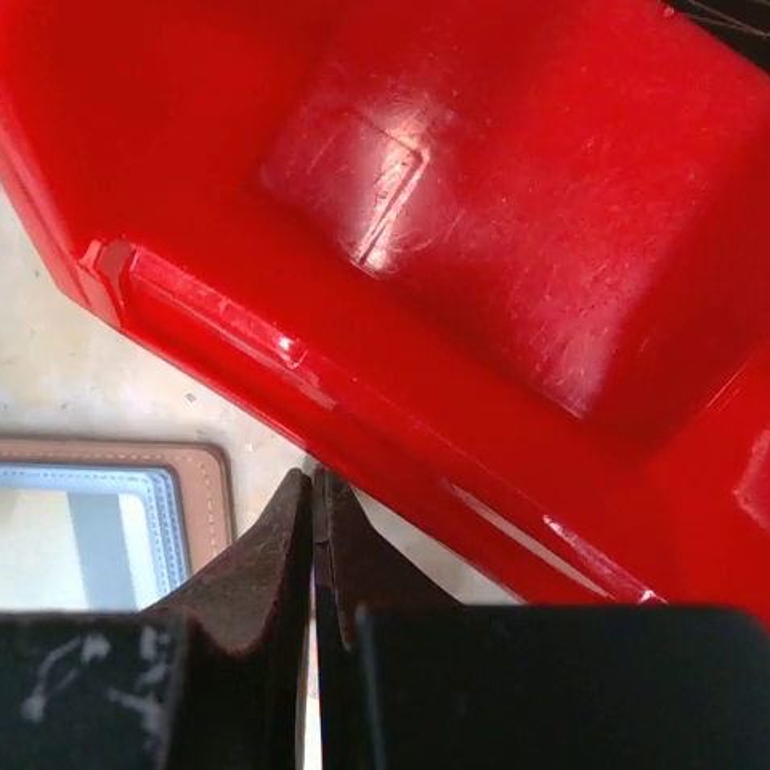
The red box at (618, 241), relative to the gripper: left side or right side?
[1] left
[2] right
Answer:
[2]
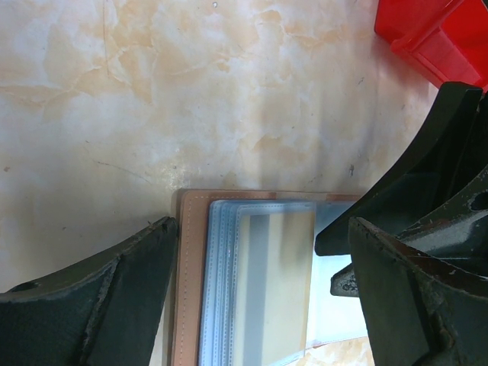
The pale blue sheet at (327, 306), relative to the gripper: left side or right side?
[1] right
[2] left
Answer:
[1]
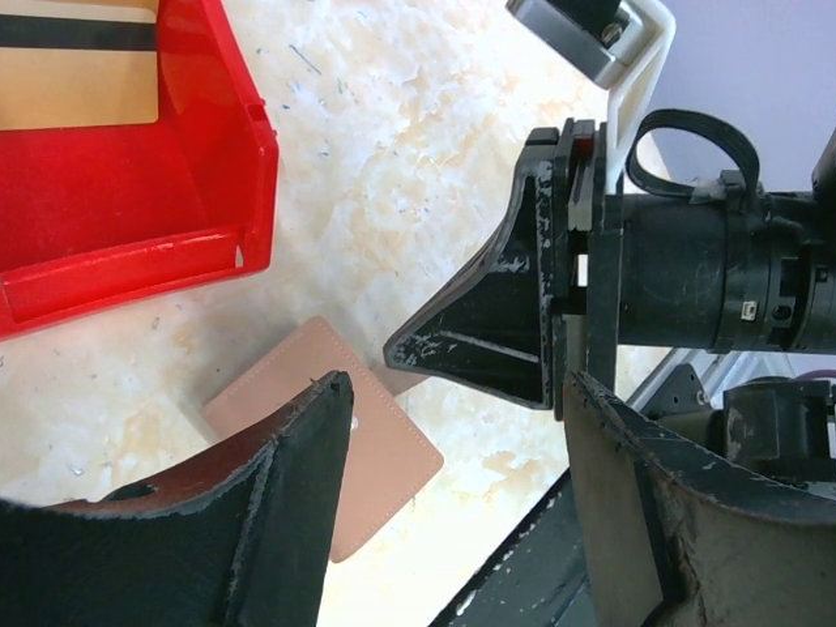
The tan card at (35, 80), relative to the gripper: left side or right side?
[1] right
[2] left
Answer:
[2]
